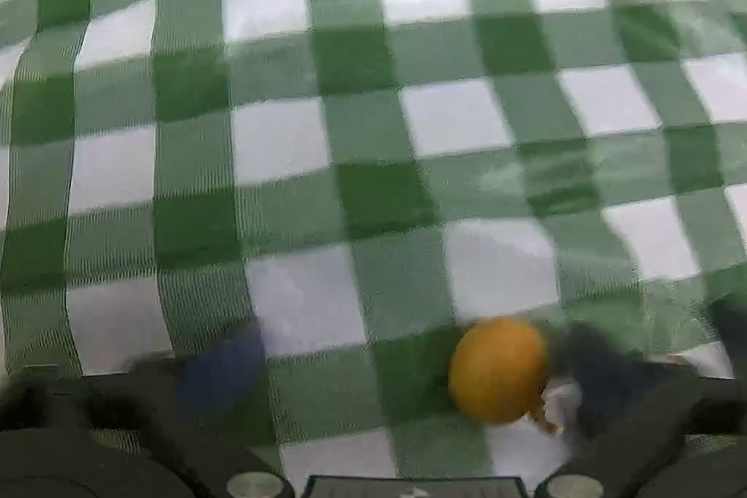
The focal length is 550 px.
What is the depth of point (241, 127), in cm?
17.6
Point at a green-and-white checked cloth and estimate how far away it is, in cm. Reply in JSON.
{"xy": [369, 29], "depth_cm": 19.5}
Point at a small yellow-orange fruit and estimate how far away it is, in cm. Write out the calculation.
Position in the image: (499, 370)
Edge pixels: (449, 370), (549, 370)
Size in the image = 549 - 449 = 100 px
Actual size ~ 2.8 cm
Distance = focal length * actual size / size in the image = 550 * 2.8 / 100 = 15.4 cm
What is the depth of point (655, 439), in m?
0.069
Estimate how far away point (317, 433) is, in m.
0.144
